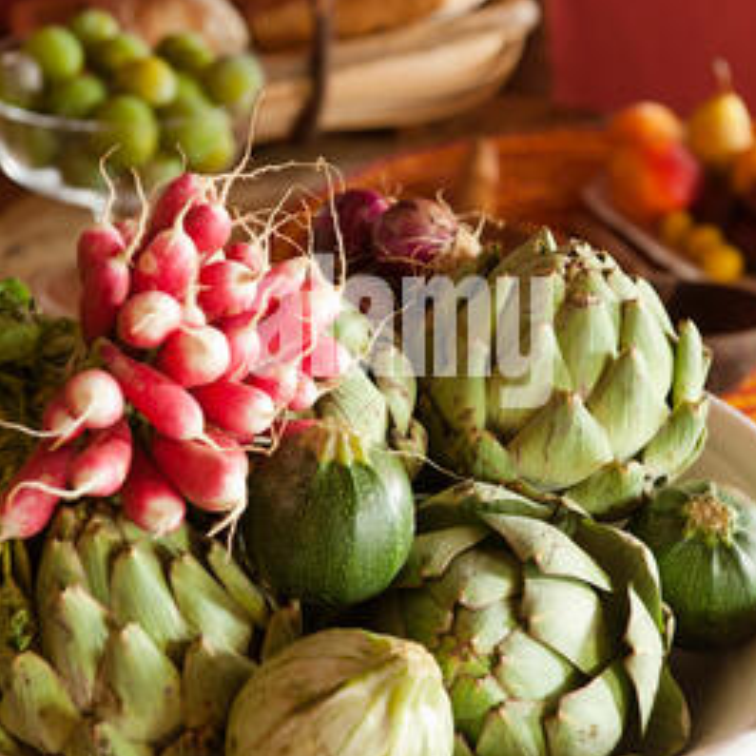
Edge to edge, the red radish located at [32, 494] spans 1.8 centimeters.
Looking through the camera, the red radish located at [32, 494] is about 88.8 centimeters away.
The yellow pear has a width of 4.2 centimeters.
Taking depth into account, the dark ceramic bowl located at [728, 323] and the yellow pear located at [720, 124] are 33.8 centimeters apart.
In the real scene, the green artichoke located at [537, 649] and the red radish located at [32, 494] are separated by 19.2 centimeters, point to point.
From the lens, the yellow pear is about 164.5 centimeters away.
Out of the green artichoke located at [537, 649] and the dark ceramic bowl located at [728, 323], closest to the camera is the green artichoke.
